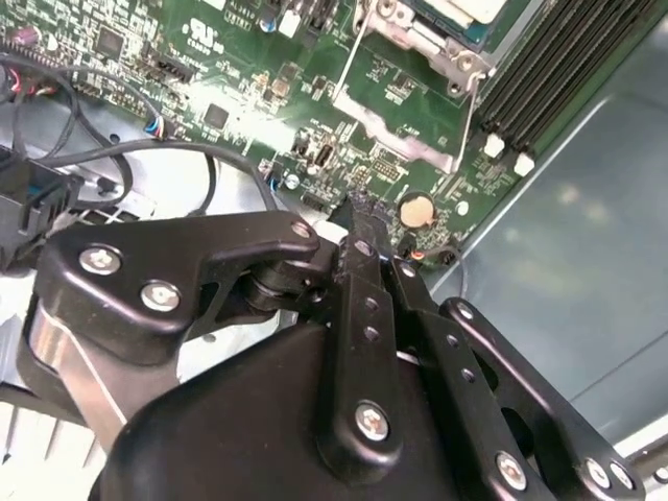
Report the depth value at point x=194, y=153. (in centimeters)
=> 24.2 centimeters.
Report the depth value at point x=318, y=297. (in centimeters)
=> 11.0 centimeters.
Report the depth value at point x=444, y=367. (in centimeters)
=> 8.5 centimeters.
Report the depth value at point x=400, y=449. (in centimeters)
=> 6.1 centimeters.
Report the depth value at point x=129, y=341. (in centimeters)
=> 6.4 centimeters.
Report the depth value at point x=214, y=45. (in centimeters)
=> 19.9 centimeters.
